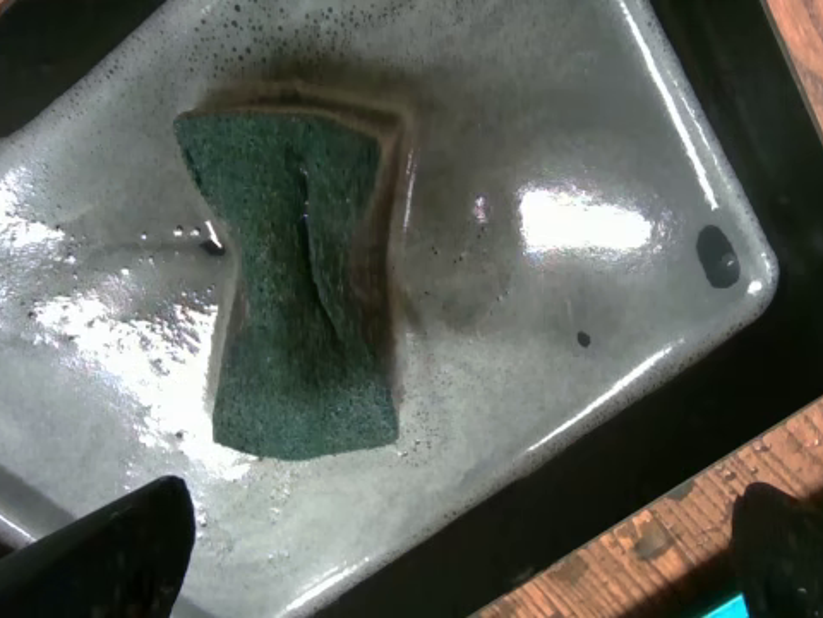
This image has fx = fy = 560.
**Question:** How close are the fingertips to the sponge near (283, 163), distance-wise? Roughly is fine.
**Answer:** 8 centimeters

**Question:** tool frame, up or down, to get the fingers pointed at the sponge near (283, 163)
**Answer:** up

